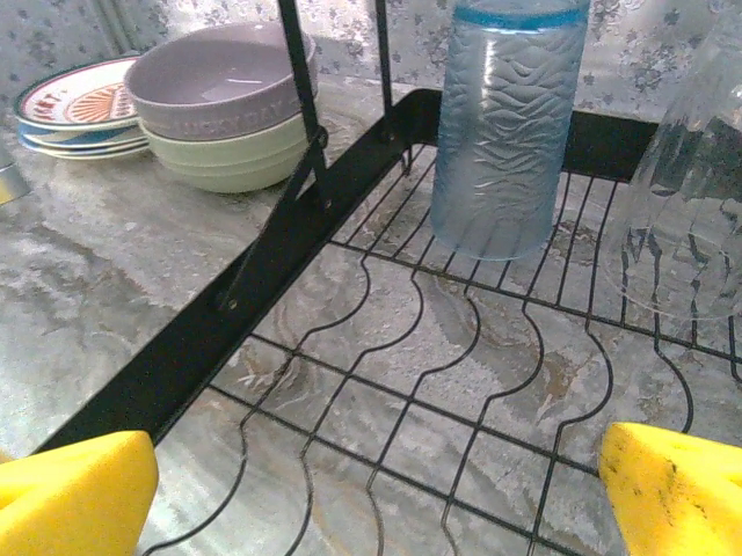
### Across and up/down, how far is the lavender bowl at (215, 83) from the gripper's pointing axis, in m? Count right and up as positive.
[-0.147, 0.057]

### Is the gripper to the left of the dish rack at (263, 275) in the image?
no

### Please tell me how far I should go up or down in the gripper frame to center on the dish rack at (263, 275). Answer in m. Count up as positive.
-0.036

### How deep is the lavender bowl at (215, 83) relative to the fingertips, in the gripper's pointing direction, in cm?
39.0

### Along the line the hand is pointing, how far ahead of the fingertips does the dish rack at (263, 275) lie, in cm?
16.4

